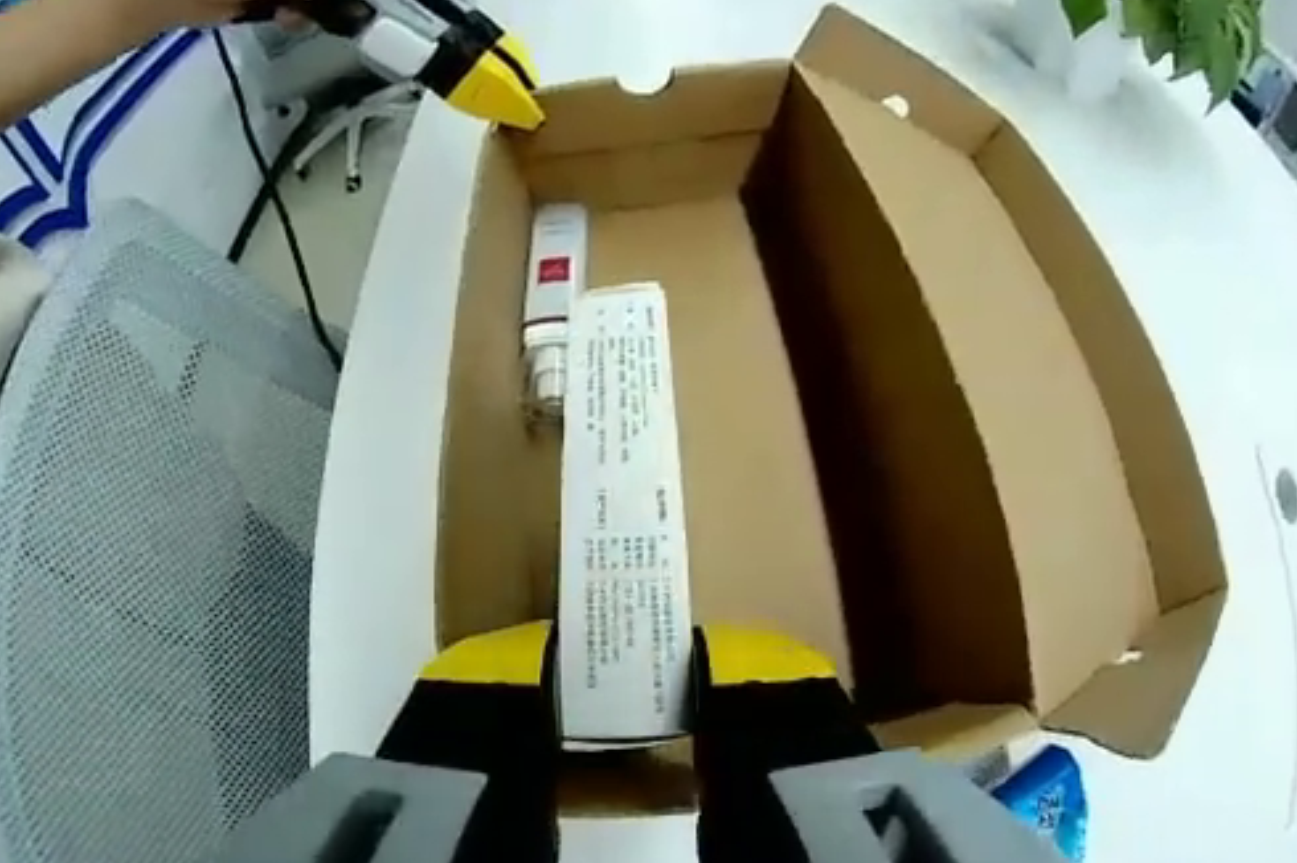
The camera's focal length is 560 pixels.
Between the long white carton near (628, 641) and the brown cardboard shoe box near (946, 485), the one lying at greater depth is the brown cardboard shoe box.
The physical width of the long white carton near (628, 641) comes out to 3 centimetres.
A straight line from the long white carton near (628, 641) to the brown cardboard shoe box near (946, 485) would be 11 centimetres long.
